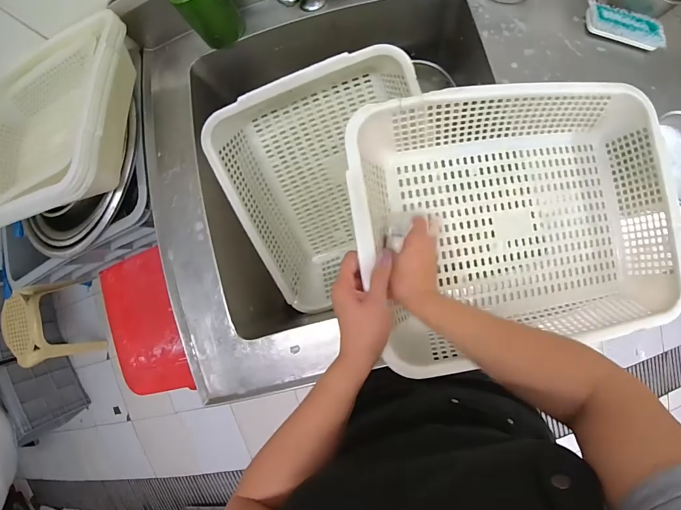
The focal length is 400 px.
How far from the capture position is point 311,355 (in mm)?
608

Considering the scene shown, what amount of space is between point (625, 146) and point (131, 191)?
0.829 meters

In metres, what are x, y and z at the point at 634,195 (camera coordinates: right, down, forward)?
(0.428, -0.098, 0.475)

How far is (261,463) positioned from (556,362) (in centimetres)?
33.5

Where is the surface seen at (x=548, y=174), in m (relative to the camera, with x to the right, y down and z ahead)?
(0.318, -0.131, 0.560)

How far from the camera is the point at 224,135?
641mm

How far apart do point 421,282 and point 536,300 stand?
211 millimetres

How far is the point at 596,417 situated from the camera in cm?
26.9

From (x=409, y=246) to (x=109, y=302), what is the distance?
3.087 feet

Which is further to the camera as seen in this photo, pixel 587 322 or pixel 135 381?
pixel 135 381

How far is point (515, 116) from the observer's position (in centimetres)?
50.7

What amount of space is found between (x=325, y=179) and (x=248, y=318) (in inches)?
11.91

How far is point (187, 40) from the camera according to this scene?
671 millimetres

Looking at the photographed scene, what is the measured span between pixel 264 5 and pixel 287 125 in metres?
0.249

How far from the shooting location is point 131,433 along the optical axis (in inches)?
62.08

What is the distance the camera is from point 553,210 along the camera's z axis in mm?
550

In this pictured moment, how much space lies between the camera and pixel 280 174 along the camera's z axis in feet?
2.550

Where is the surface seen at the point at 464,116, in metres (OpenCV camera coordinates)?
(0.160, -0.192, 0.507)

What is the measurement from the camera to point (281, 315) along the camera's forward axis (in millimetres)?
829
